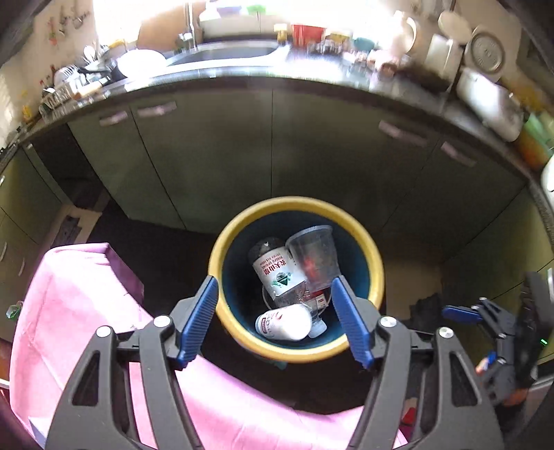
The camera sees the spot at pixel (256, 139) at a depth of 49.4 cm.
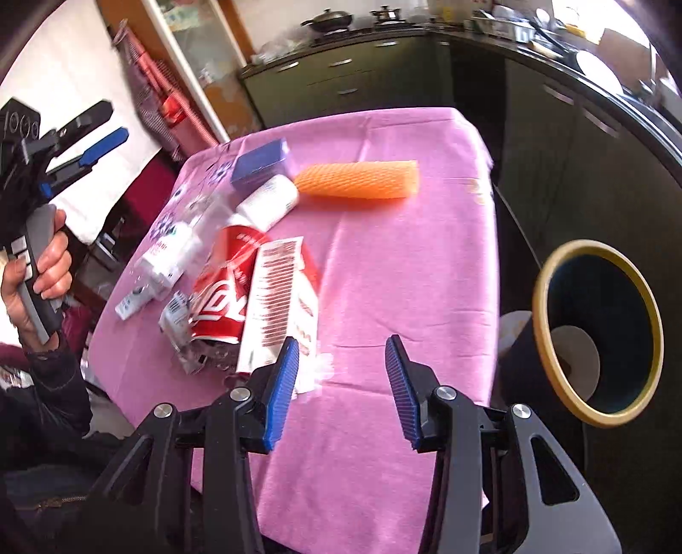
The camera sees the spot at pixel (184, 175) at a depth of 53.3 cm.
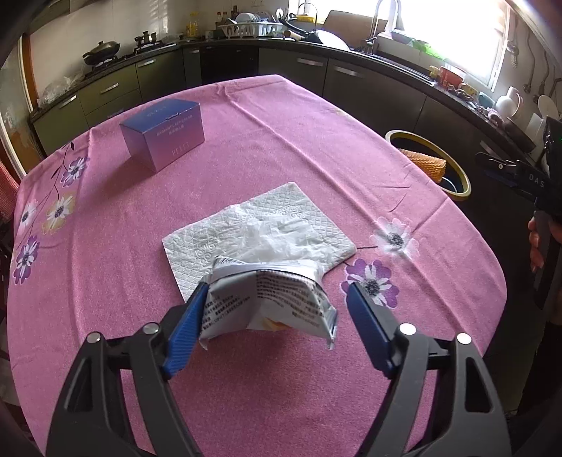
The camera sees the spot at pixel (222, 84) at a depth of 33.9 cm.
